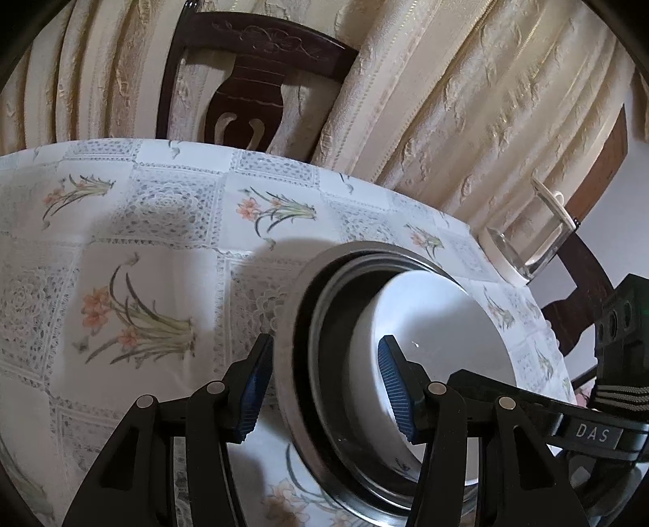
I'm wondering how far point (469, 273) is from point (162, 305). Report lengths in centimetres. 35.6
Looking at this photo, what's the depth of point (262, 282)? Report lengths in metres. 0.161
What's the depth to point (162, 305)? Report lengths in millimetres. 121
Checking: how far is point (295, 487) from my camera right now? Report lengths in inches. 3.5
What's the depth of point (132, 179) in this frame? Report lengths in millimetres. 163
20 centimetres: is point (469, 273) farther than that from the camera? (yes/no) Yes
